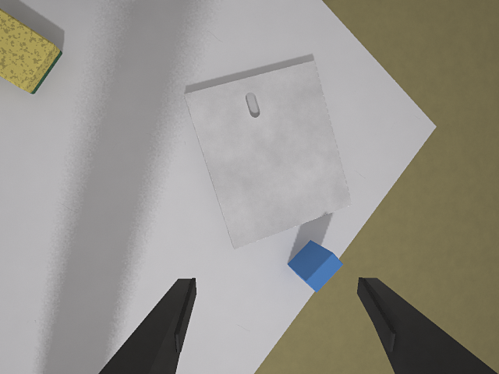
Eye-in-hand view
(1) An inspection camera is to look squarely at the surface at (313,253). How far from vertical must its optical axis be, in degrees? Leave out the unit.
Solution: 90
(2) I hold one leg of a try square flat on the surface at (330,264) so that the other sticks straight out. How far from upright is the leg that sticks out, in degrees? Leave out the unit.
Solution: 0
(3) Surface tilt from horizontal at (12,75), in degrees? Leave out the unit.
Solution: 0
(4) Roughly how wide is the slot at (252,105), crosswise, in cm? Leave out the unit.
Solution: 1.4
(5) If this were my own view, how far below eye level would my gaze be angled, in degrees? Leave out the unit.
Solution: 76
